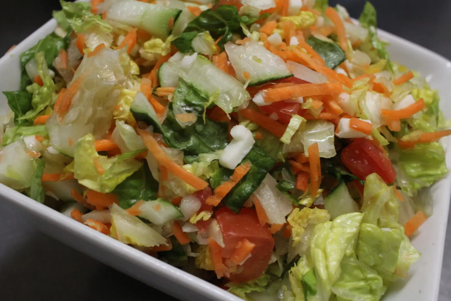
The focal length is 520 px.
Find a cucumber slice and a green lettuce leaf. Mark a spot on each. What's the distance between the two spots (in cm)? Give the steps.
Cucumber slice: pixel (215, 84), depth ≈ 21.9 cm
Green lettuce leaf: pixel (333, 246), depth ≈ 20.5 cm
Offset in the image plane ≈ 8.1 cm
Depth offset = 21.9 - 20.5 = 1.4 cm
Distance = √(offset in the image plane² + depth offset²) = √(8.1² + 1.4²) = 8.2 cm
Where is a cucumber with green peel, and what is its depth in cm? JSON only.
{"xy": [145, 112], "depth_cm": 20.8}
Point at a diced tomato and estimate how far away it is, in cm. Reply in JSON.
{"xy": [249, 233], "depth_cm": 20.7}
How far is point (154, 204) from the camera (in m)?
0.21
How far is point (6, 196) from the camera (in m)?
0.20
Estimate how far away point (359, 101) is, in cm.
23.0
